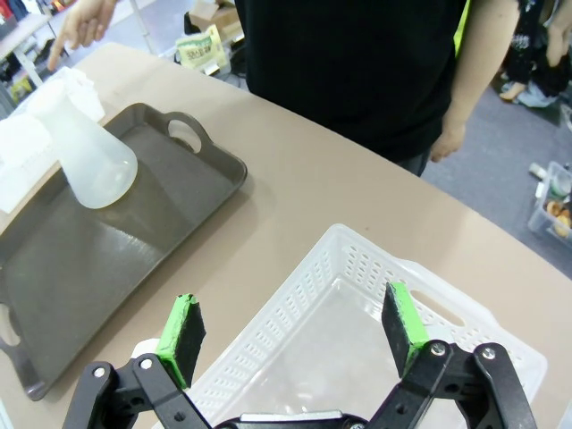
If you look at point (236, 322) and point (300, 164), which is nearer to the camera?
point (236, 322)

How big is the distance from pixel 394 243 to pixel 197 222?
219 mm

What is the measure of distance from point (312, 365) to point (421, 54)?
1.237ft

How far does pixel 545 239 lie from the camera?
1.192 meters

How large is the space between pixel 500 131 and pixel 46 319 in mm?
2086

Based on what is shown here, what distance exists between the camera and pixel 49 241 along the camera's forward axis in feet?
1.294

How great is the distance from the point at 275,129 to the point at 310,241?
190 mm

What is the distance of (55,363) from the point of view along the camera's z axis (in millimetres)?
299

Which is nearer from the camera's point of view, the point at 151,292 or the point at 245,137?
the point at 151,292

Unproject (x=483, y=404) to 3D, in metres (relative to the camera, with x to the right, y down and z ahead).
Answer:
(0.057, 0.054, 0.073)

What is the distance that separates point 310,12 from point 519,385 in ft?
1.365

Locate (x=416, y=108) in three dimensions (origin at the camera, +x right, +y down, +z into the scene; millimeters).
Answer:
(185, -165, 432)

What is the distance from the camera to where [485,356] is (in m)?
0.077

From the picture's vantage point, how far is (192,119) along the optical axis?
0.391m

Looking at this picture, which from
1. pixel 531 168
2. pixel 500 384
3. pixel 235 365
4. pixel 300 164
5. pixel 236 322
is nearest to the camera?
pixel 500 384

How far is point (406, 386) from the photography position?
7.2 centimetres

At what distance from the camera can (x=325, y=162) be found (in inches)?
16.19

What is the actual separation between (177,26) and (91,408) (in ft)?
10.300

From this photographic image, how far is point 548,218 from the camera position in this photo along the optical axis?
42.89 inches

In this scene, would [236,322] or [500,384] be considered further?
[236,322]

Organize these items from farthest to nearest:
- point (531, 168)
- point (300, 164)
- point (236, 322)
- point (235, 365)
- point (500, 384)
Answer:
point (531, 168), point (300, 164), point (236, 322), point (235, 365), point (500, 384)

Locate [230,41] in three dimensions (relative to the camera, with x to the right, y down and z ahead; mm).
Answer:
(-405, -1203, 1923)

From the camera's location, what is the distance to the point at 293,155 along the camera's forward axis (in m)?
0.423
